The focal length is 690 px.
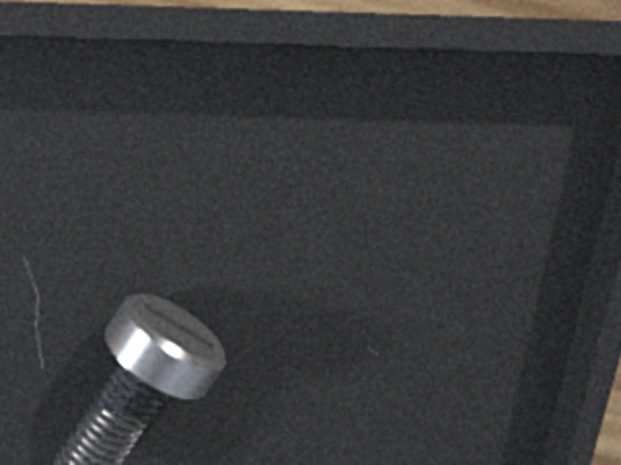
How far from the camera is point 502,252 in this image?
145 millimetres

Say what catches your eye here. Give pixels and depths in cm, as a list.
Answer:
- bolt (126, 402): 12.4 cm
- tray (336, 293): 14.2 cm

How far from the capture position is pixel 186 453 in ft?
0.478

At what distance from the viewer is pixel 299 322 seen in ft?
0.466

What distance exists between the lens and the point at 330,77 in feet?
0.432
